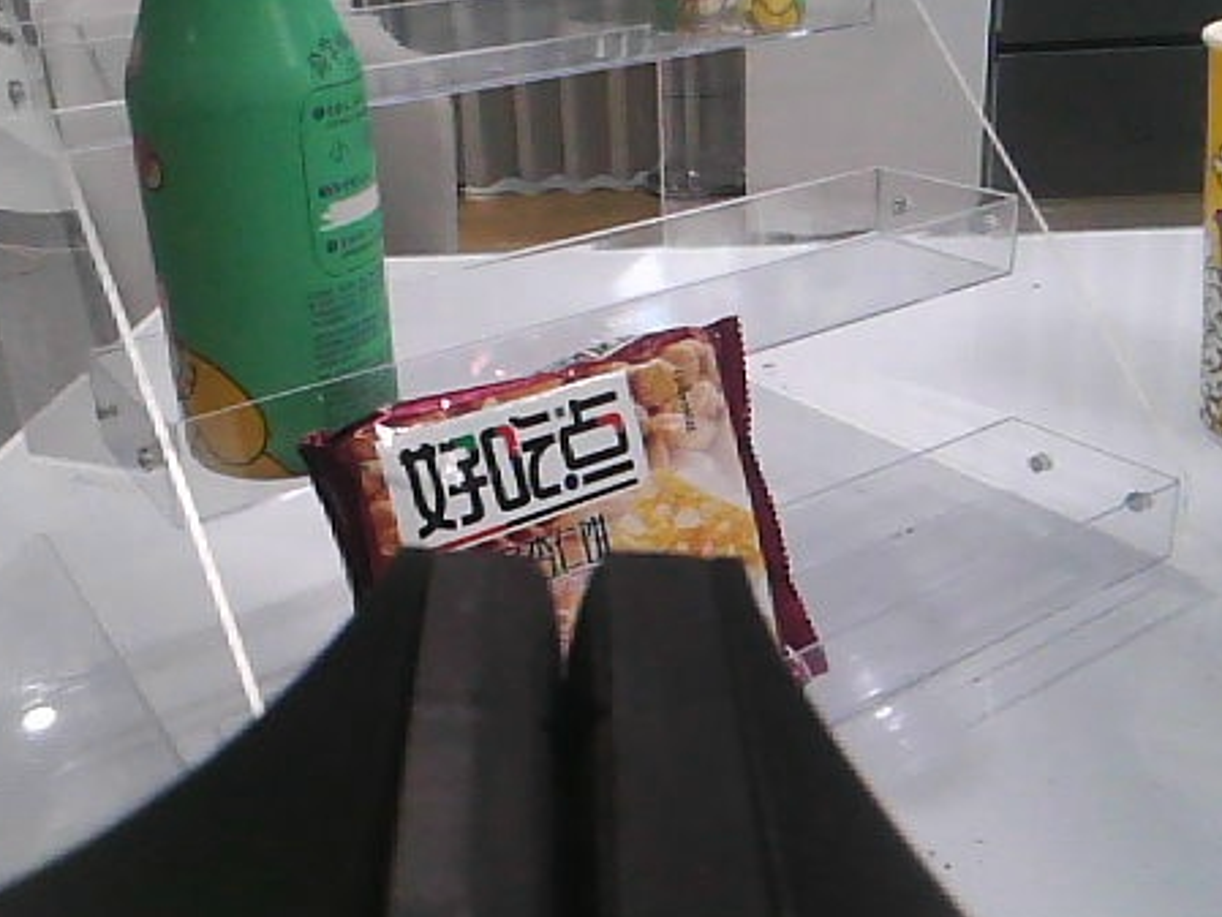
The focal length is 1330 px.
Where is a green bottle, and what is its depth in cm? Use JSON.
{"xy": [246, 72], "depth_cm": 35.1}
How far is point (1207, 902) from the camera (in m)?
0.350
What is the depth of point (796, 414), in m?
0.662
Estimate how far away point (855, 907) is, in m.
0.073
